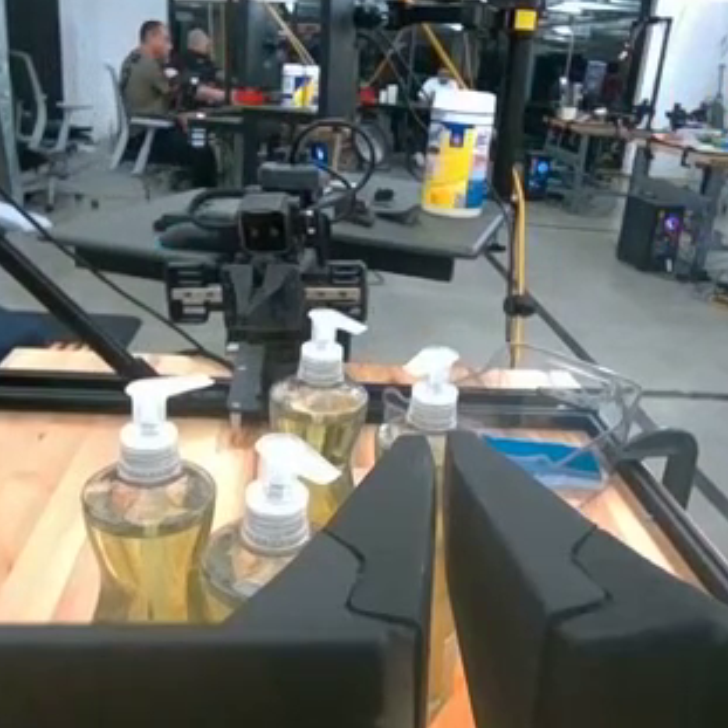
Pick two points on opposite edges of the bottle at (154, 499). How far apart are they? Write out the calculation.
Real size: about 6.0 cm
Edges: (83, 499), (214, 499)
Size in pixels = 214 - 83 = 131 px
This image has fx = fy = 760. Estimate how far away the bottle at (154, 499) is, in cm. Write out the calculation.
Depth = focal length * real size / size in pixels = 760 * 6.0 / 131 = 34.8 cm
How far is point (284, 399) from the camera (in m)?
0.482
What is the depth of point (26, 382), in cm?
88.1
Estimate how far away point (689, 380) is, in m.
3.433
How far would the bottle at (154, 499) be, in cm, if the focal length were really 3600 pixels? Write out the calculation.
Depth = focal length * real size / size in pixels = 3600 * 6.0 / 131 = 164.9 cm
